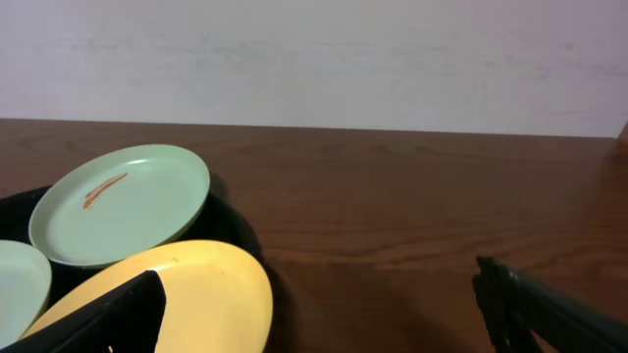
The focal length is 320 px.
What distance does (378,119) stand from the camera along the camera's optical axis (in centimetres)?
60.6

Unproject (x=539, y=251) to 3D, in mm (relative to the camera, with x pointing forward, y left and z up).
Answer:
(340, -246, -82)

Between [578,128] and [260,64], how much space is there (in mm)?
610

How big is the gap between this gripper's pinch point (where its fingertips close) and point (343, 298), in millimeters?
207

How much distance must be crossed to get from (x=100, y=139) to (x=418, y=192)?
539 mm

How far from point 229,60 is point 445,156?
0.406m

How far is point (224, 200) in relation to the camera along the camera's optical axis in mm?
408

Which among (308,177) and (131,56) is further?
(131,56)

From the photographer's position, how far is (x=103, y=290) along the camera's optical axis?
0.261 m

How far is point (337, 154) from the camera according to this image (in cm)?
52.6

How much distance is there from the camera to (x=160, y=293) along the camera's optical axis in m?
0.095

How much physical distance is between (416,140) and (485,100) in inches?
5.81

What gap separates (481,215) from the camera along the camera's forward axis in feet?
1.287

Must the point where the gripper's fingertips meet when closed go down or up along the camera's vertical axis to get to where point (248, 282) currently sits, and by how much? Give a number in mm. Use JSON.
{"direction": "down", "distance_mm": 47}

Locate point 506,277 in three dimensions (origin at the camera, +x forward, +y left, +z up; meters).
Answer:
(0.081, -0.050, -0.026)

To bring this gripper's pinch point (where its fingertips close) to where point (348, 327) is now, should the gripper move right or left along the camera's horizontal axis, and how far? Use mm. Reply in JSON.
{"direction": "right", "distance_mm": 31}

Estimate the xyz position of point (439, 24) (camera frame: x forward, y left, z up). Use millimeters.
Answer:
(517, -209, 248)

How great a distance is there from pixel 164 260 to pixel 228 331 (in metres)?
0.090

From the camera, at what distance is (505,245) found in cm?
34.6

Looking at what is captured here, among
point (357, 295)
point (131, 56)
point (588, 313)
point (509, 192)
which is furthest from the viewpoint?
point (131, 56)

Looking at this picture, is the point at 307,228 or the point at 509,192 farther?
the point at 509,192

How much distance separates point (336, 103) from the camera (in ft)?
1.945

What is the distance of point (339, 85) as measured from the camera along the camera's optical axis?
1.886 ft

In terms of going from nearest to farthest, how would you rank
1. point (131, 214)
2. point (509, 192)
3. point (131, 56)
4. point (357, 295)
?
point (357, 295) < point (131, 214) < point (509, 192) < point (131, 56)

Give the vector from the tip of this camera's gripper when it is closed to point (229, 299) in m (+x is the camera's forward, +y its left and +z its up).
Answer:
(0.147, 0.062, -0.060)

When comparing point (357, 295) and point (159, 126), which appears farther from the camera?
point (159, 126)

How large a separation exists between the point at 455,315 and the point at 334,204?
0.185 meters
